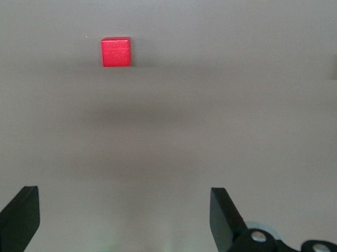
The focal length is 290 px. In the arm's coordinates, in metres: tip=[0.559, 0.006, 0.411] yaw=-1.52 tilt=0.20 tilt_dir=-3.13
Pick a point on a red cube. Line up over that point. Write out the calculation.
Red cube: pixel (115, 53)
Going straight down, the gripper lands at: (140, 54)
Gap right in the image ≈ -0.042 m
Gap up in the image ≈ 0.013 m
Image right, in the arm's axes = (cos(yaw), sin(yaw)) = (cos(-1.52), sin(-1.52)) = (0.051, -0.999)
Image up, in the arm's axes = (-sin(yaw), cos(yaw)) = (0.999, 0.051)
Move = gap right × image right + gap up × image up = -0.042 × (0.051, -0.999) + 0.013 × (0.999, 0.051) = (0.011, 0.043) m
Goal = tip + move = (0.559, 0.006) + (0.011, 0.043) = (0.570, 0.049) m
Distance to move = √(0.011² + 0.043²) = 0.044 m
Lined up before the move (within 0.02 m)? 0.044 ≥ 0.02, so no
